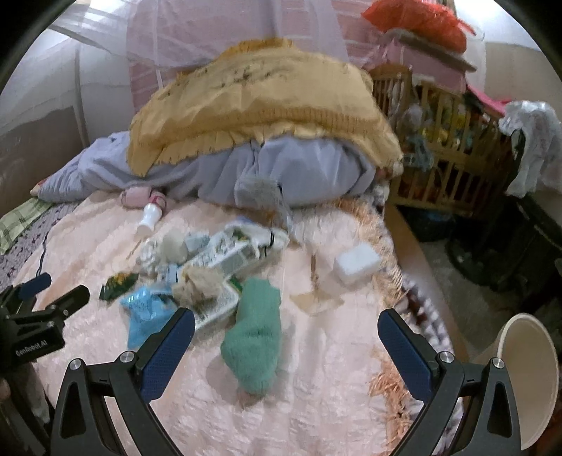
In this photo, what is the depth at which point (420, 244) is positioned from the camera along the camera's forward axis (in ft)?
3.35

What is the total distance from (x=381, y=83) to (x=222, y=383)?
1.34 meters

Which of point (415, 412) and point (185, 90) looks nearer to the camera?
point (415, 412)

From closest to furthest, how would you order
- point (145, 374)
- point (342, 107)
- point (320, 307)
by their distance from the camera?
point (145, 374) < point (320, 307) < point (342, 107)

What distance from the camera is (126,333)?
24.3 cm

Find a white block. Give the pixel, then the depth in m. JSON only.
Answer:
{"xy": [357, 263], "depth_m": 0.267}

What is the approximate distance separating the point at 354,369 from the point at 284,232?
0.21 m

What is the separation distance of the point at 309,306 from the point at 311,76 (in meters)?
0.44

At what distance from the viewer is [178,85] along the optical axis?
0.42 metres

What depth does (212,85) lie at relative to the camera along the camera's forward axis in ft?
1.24

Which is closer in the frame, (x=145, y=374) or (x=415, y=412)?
(x=145, y=374)

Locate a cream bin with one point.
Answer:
(530,382)

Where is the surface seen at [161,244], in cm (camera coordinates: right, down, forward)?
(-21.6, -0.7, 34.2)

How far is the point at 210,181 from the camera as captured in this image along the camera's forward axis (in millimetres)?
425

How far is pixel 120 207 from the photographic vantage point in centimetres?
51.6

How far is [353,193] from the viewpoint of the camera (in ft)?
1.32

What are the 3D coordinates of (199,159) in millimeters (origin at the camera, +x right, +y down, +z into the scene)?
(-175, -188, 405)

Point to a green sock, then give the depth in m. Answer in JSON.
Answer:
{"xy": [255, 346], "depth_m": 0.189}

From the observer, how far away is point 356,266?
0.26m

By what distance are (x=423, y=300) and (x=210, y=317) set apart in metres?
0.27
